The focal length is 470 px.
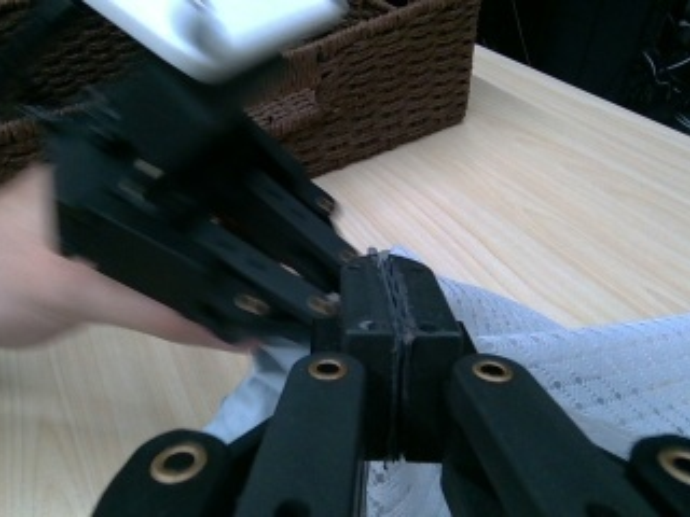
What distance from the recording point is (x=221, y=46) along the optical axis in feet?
0.37

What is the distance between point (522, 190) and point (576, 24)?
3.653 ft

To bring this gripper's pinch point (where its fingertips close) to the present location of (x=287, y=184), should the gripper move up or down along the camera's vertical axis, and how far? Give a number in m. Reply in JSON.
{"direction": "up", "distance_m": 0.034}

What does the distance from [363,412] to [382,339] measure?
0.060ft

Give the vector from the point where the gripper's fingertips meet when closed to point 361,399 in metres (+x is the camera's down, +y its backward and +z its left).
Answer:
(0.013, 0.048, 0.004)

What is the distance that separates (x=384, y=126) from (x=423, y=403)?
1.151 ft

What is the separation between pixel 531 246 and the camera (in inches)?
13.03

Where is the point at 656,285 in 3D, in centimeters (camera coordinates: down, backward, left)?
(1.7, -30.0, -19.8)

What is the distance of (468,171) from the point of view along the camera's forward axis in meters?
0.40

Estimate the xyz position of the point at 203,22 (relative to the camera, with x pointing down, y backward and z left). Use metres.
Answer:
(-0.056, -0.111, 0.034)

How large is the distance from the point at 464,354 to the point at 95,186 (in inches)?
3.39

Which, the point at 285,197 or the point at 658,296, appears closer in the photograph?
the point at 285,197

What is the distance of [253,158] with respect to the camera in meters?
0.17

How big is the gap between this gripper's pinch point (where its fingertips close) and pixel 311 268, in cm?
5.4

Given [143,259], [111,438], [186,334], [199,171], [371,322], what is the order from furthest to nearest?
[111,438], [186,334], [199,171], [143,259], [371,322]

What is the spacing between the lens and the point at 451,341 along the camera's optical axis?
0.08 metres

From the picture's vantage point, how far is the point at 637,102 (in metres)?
1.32

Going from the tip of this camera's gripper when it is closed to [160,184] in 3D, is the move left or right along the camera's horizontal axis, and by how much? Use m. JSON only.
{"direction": "left", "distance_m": 0.053}

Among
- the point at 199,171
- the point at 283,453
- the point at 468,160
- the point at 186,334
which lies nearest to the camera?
the point at 283,453

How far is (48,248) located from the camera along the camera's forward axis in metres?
0.15

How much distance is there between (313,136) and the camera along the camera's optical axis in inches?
14.72

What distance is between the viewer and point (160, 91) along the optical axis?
11.7 centimetres

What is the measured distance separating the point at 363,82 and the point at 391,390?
0.32 meters

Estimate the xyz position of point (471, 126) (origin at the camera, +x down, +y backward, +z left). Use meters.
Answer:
(-0.124, -0.440, -0.118)

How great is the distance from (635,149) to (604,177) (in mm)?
50

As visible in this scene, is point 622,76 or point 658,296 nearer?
point 658,296

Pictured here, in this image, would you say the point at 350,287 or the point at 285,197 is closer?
the point at 350,287
